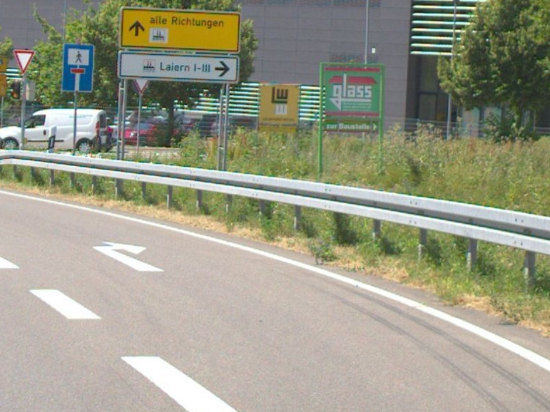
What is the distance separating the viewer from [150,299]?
814 inches

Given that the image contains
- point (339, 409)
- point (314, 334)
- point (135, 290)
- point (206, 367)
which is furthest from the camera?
point (135, 290)

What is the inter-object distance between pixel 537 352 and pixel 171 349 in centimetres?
249

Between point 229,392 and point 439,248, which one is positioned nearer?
point 229,392

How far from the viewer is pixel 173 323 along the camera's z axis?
59.9ft

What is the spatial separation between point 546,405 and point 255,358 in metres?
2.71

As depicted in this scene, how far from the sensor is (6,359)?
15307 mm

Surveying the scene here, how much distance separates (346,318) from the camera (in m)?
19.0

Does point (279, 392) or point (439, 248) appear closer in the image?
point (279, 392)

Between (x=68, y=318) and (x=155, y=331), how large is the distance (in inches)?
43.8

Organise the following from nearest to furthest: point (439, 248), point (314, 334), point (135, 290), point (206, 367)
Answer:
1. point (206, 367)
2. point (314, 334)
3. point (135, 290)
4. point (439, 248)

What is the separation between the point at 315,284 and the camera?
22.8 meters

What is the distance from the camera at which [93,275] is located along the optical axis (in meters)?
23.5

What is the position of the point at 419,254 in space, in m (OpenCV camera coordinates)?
(1.57, 0.53, 26.92)

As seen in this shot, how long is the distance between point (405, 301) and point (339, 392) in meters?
7.08

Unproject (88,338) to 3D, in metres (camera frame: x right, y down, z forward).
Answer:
(-1.29, 0.91, 16.89)

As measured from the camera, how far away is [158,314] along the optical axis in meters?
19.0

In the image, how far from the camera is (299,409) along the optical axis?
42.8 feet

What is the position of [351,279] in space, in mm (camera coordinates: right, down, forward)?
(737, 706, 23716)

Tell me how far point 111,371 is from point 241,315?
4.48 metres

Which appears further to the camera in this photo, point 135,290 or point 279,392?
point 135,290

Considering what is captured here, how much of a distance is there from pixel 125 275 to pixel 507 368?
8518mm

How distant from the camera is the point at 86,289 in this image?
21565mm
